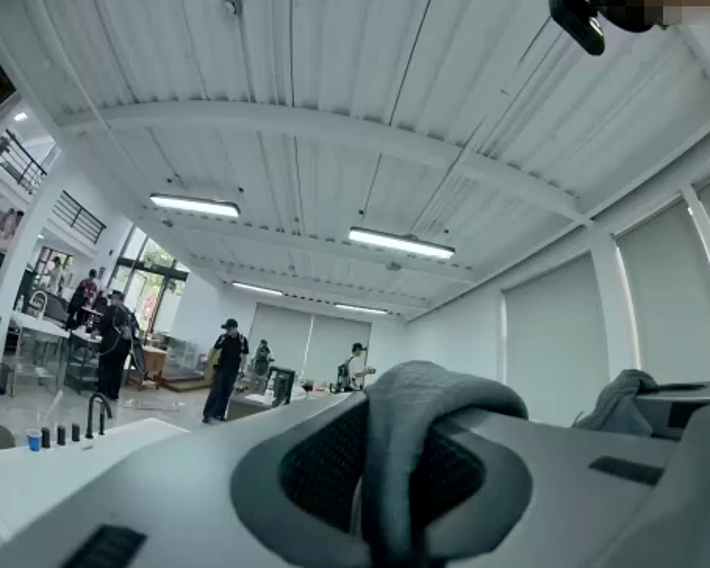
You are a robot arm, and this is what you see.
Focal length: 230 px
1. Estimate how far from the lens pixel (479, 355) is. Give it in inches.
127.9 inches.
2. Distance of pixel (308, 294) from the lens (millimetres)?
4700 millimetres.
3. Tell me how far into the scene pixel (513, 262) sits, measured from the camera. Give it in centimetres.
261.1 centimetres.
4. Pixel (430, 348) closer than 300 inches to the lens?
Yes.
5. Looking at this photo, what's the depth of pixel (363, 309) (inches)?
185.0 inches.
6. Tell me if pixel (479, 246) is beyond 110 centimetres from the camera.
Yes.
